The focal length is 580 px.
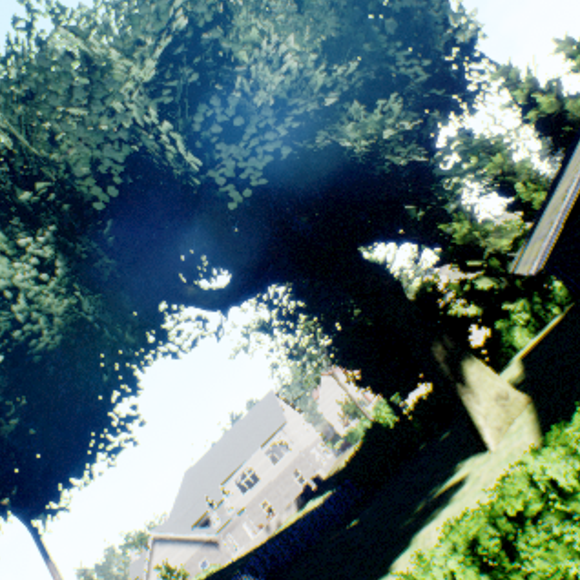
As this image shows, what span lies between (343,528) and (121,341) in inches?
782

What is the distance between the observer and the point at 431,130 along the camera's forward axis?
2653 cm

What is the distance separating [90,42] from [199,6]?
3336 mm

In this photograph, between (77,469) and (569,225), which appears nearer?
(569,225)

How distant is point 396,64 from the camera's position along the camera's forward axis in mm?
19731

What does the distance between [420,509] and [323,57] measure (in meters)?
16.6

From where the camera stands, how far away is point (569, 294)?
36322mm

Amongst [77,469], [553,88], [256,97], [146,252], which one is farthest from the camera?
[553,88]

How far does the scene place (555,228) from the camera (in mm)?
13023

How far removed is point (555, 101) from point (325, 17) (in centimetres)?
2814

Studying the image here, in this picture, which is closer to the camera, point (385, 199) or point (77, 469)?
point (385, 199)

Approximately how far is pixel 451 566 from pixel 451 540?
32cm

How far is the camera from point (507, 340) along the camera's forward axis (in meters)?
36.9

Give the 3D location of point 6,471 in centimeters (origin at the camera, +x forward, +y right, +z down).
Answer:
(3501, -1677, 1035)

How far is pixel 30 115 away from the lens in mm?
12926

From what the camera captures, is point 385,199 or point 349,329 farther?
point 349,329

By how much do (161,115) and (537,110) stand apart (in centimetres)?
3265

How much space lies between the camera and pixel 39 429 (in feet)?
114

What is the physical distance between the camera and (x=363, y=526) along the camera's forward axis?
29.3 metres

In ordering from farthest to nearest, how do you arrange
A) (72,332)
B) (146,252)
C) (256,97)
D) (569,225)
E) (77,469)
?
(77,469) → (146,252) → (72,332) → (256,97) → (569,225)

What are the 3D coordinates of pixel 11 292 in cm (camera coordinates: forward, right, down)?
(1820, -895, 2)

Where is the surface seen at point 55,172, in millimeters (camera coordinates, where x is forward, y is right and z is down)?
(14028, -5971, -3012)

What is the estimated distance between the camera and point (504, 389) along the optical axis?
76.8 feet
